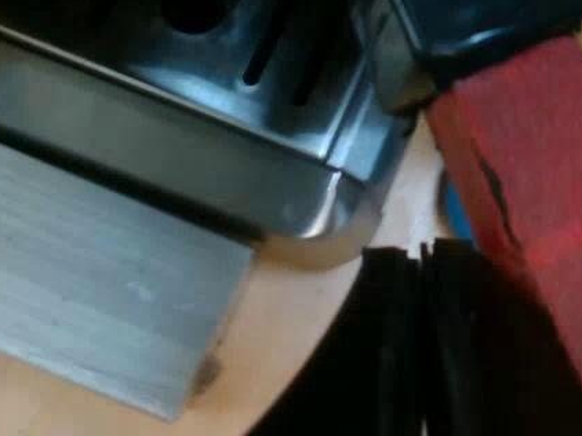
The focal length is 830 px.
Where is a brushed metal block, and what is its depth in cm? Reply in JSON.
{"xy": [65, 271], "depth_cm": 23.1}
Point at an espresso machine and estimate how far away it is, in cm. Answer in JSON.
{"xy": [148, 146], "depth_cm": 24.2}
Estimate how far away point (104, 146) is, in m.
0.241
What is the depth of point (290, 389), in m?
0.081
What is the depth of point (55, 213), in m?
0.235
